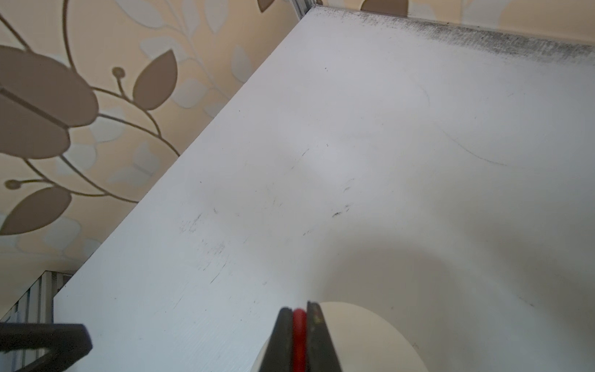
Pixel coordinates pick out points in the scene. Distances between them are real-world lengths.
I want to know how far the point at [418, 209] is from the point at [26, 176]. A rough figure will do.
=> approx. 23 inches
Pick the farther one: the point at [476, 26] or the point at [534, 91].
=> the point at [476, 26]
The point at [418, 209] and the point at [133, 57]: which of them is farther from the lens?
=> the point at [133, 57]
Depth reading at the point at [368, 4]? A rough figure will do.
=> approx. 16 inches
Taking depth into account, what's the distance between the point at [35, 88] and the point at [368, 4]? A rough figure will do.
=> approx. 21 inches
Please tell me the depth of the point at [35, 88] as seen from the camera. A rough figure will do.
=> approx. 14 inches
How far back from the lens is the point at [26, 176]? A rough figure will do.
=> approx. 15 inches
